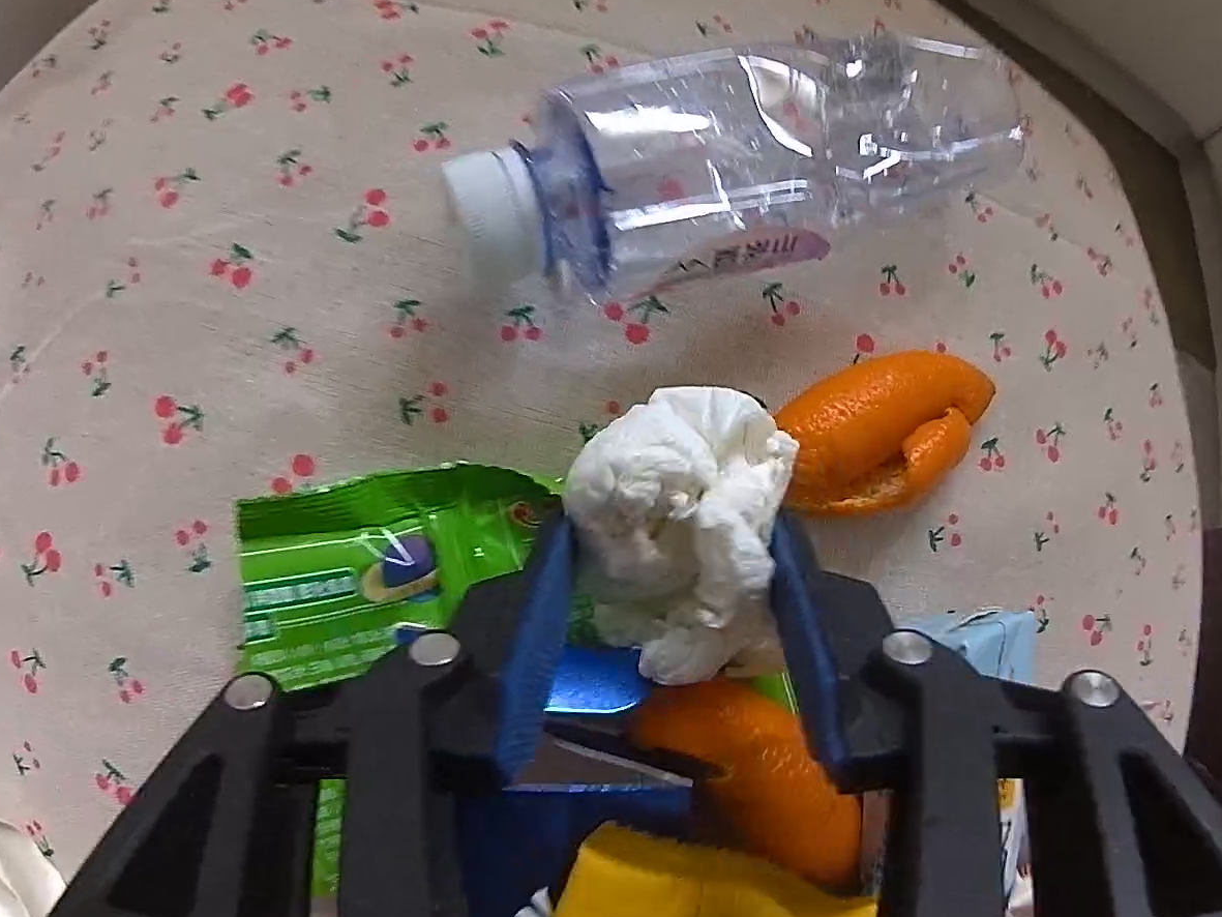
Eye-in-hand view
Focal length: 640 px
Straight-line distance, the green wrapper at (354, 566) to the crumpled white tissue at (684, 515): 77 millimeters.
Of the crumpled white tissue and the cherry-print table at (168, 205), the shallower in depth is the crumpled white tissue.
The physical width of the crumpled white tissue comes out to 35 millimeters.
